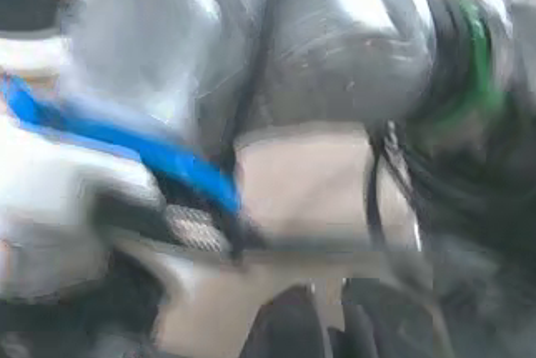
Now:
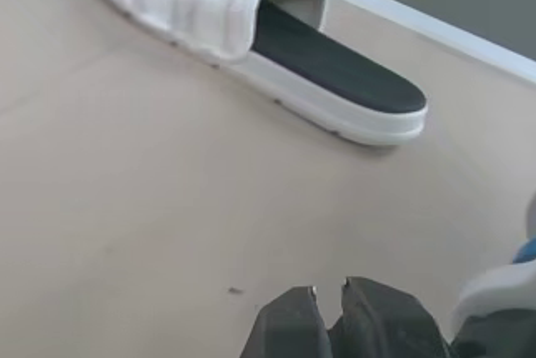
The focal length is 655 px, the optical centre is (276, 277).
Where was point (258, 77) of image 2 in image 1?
out of view
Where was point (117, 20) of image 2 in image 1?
out of view
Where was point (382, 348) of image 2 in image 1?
on the gripper
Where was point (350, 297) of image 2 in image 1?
on the gripper
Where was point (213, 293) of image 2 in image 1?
out of view
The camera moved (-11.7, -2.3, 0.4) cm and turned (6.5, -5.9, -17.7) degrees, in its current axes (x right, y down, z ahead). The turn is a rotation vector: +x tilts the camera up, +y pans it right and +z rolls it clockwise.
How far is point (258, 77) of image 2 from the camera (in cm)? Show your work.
Match in image 1: out of view, so can't triangulate
Depth by eye: about 40.2 cm
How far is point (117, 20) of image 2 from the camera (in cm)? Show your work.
Match in image 1: out of view, so can't triangulate
Depth by eye: about 46.5 cm
